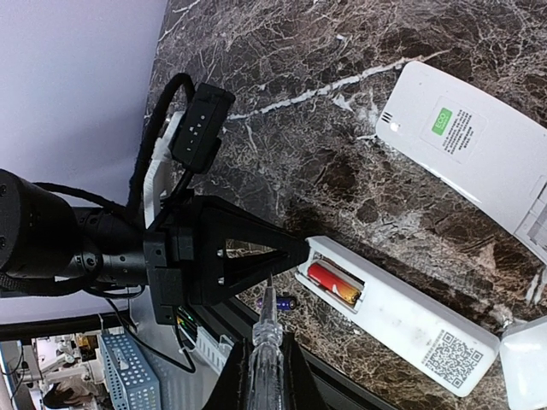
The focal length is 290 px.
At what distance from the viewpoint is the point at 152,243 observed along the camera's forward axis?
14.7 centimetres

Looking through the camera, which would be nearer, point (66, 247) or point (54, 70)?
point (66, 247)

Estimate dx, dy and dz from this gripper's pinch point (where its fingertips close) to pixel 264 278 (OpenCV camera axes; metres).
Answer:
(-0.001, -0.002, 0.105)

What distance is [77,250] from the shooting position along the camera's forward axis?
0.535 feet

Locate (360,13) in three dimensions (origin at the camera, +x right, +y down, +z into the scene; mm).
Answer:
(73, -147, 183)

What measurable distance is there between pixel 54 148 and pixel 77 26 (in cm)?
25.2

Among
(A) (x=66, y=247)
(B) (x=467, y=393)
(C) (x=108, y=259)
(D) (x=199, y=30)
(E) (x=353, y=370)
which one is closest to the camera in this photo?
(B) (x=467, y=393)

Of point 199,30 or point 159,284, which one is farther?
point 199,30

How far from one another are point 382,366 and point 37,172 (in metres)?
0.63

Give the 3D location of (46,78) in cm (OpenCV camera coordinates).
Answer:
(-42.6, -24.8, 42.3)

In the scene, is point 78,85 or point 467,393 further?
point 78,85

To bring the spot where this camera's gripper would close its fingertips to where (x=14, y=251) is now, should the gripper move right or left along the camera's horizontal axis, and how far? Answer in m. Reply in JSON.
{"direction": "left", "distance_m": 0.119}

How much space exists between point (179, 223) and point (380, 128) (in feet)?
0.43

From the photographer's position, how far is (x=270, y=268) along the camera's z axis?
7.85 inches

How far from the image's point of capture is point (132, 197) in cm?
13.8

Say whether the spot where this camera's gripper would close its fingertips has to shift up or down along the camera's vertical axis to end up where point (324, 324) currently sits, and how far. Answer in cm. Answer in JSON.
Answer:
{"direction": "down", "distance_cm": 4.3}

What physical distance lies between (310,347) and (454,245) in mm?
146

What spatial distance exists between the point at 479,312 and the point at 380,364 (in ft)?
0.27

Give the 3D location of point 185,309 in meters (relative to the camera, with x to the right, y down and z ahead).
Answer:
(-0.117, 0.152, 0.397)

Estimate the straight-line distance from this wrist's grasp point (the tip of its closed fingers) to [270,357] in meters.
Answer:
0.02

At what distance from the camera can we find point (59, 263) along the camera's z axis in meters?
0.14

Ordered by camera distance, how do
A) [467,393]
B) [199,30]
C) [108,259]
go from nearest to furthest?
[467,393] → [108,259] → [199,30]

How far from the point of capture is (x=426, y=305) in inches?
5.48

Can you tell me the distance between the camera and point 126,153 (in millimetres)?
566

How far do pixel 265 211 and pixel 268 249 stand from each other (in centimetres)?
3.5

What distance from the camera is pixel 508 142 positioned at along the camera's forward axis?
10.7 cm

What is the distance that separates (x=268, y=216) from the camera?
0.867ft
